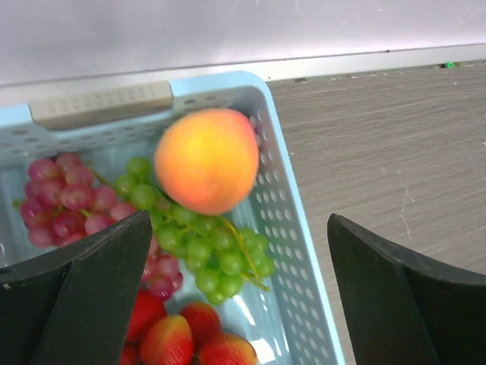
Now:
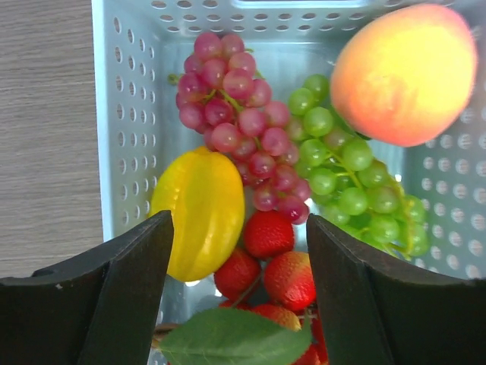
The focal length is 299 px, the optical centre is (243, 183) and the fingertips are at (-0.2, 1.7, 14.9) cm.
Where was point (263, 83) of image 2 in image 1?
[105, 189]
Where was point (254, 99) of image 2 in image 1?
[96, 207]
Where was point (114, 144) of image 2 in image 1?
out of view
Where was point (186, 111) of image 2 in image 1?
[35, 232]
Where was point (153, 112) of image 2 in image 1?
[1, 243]
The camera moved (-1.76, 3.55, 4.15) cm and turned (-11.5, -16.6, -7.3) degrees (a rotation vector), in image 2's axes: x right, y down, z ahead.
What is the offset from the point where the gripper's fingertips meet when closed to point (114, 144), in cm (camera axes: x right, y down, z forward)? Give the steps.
In image 1: out of view, so can't triangulate
Depth ≈ 15.5 cm
Right of the camera = (x - centre x) × depth / focal length = (114 - 243) × 15.5 / 299 = -6.7 cm
Down from the camera = (y - centre y) × depth / focal length = (144 - 183) × 15.5 / 299 = -2.0 cm
Offset = (right, down, depth) - fingertips = (-6.7, -2.0, 15.5) - (-0.2, 1.7, 14.9) = (-6.5, -3.7, 0.6) cm
Between the fingers? no
